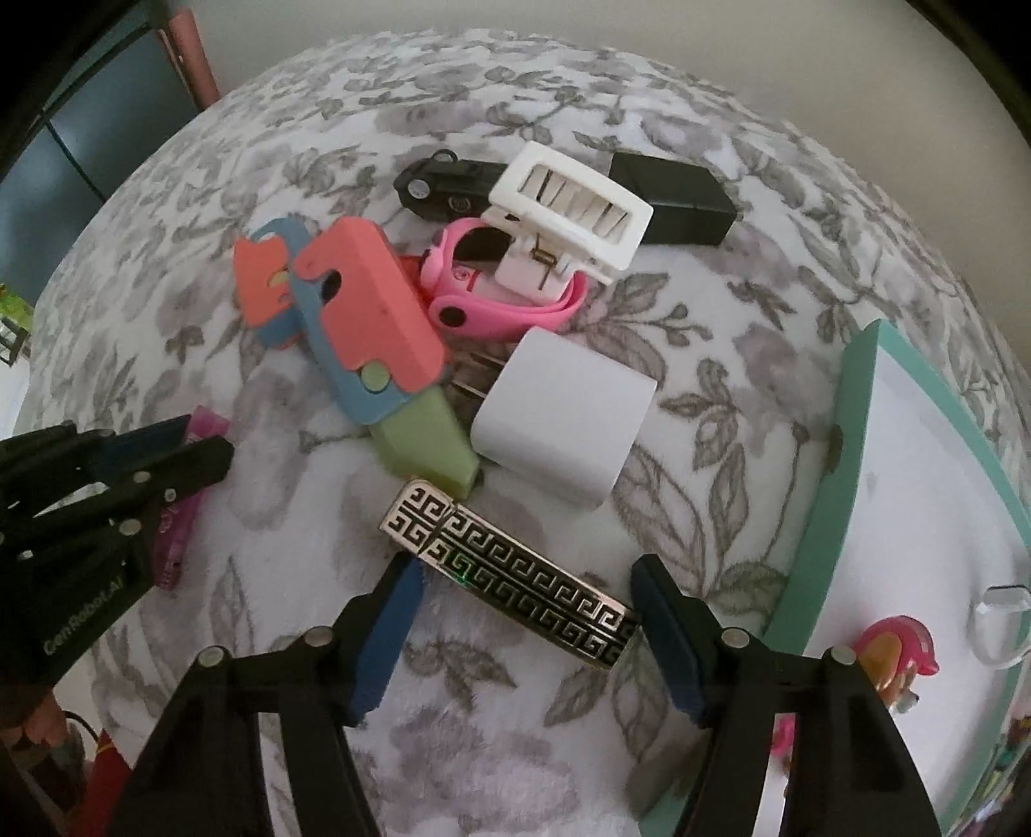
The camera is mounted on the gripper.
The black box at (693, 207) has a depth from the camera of 13.3 cm.
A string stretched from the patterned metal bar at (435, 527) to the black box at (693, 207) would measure 16.0 cm.
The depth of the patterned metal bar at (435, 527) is 10.9 cm.
